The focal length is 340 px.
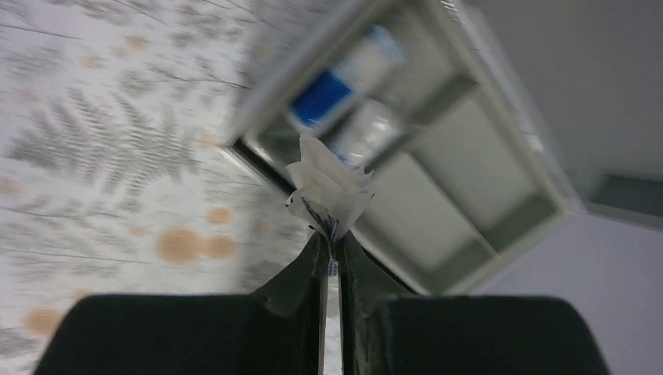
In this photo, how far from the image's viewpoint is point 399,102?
241 millimetres

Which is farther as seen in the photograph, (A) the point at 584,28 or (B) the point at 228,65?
(B) the point at 228,65

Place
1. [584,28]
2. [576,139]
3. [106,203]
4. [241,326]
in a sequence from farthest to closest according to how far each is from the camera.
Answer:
[106,203] → [576,139] → [584,28] → [241,326]

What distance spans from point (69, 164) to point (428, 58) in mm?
322

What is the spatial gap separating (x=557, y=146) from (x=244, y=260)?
1.053 feet

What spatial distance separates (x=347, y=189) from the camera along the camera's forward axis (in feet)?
0.391

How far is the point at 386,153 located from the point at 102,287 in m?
0.340

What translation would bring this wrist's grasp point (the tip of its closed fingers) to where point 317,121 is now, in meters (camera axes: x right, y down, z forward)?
(-0.011, -0.064, 0.073)

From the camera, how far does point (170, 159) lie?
1.056ft

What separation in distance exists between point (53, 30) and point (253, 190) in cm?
20.6

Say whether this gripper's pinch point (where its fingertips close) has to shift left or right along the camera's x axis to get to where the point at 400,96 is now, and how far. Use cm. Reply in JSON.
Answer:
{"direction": "right", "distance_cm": 4.7}

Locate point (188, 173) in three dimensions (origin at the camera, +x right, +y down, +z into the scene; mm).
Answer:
(-143, -18, 330)

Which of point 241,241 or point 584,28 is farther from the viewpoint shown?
point 241,241

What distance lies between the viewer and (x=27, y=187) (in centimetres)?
30.6

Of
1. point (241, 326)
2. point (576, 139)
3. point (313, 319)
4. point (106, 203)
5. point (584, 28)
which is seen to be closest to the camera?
point (241, 326)

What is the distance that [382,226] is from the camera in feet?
0.987

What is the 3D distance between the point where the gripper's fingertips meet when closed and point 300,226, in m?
0.235

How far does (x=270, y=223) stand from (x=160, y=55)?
0.191m

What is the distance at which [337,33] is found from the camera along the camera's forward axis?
0.193 meters

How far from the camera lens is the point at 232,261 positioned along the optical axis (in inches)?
15.01

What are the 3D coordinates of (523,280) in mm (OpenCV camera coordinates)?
(231, 109, 410)

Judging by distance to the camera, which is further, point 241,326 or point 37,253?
point 37,253

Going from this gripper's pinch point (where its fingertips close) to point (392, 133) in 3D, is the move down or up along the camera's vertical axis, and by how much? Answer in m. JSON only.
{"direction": "up", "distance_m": 0.056}

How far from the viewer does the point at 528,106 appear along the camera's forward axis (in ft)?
0.768

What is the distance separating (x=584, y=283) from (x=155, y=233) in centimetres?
44.8

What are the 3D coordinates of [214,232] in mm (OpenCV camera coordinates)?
(-129, 44, 362)

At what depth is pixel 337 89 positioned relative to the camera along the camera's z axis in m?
0.211
